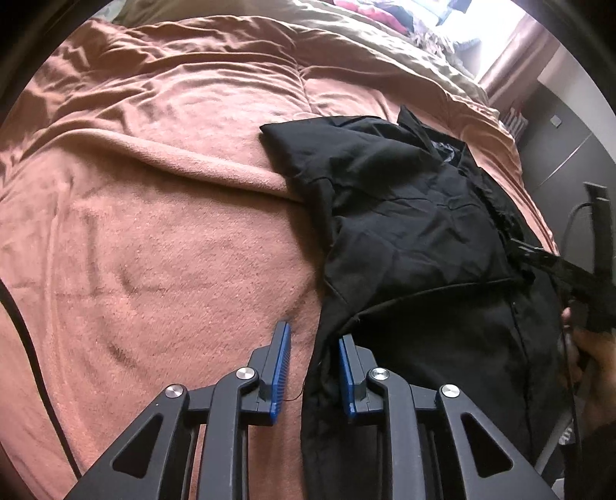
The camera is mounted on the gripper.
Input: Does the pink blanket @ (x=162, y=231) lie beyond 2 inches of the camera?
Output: Yes
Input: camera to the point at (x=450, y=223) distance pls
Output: 6 inches
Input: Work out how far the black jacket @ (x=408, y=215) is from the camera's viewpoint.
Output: 6 inches
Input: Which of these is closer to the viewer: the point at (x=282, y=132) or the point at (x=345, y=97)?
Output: The point at (x=282, y=132)
